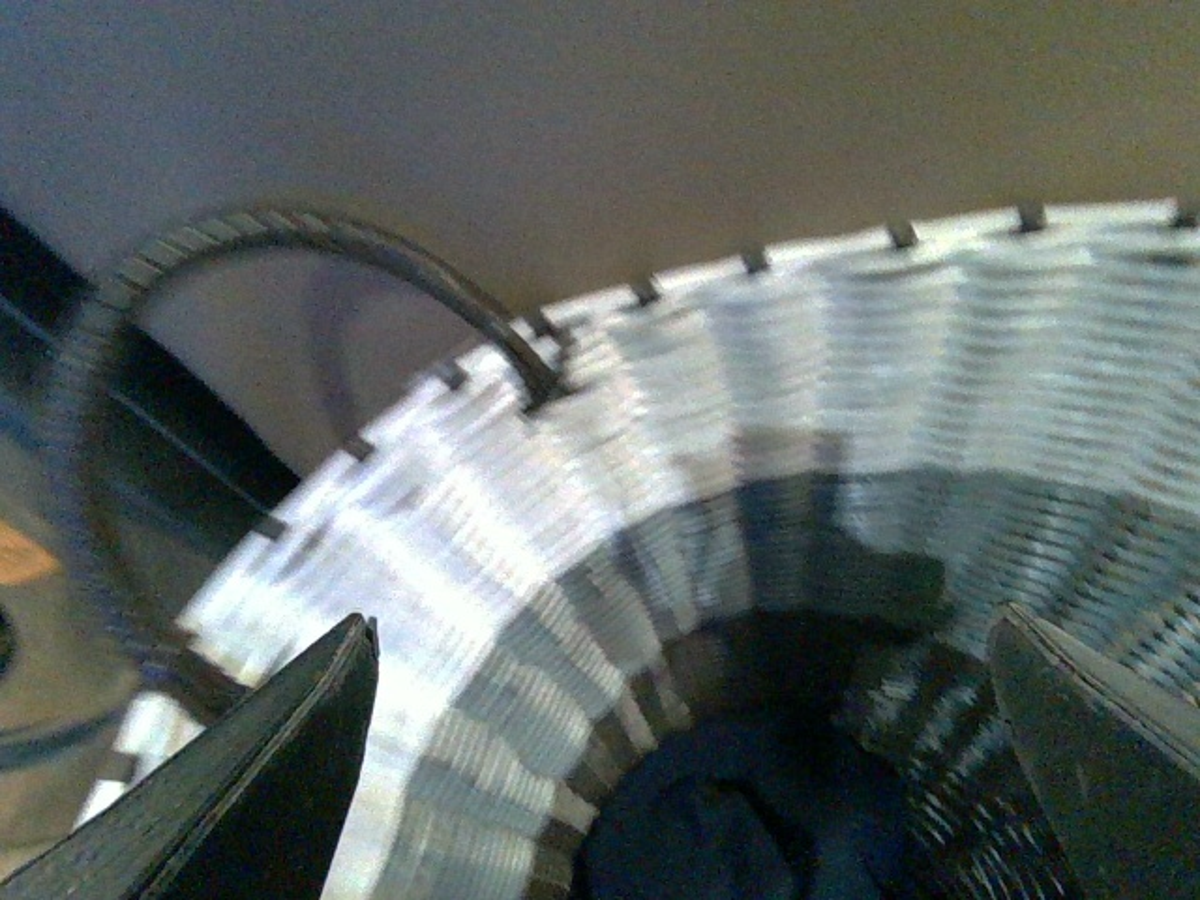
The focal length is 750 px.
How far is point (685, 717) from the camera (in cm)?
45.8
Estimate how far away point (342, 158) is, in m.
0.20
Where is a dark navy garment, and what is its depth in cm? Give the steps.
Pixel: (720, 824)
Edge pixels: (602, 803), (900, 803)
Apparent size = 900 − 602 = 298 px
Physical size ≈ 17.0 cm
Depth = focal length × physical size ÷ apparent size = 750 × 17.0 ÷ 298 = 42.8 cm
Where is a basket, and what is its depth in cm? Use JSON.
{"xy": [563, 507], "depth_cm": 29.3}
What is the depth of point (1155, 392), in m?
0.24
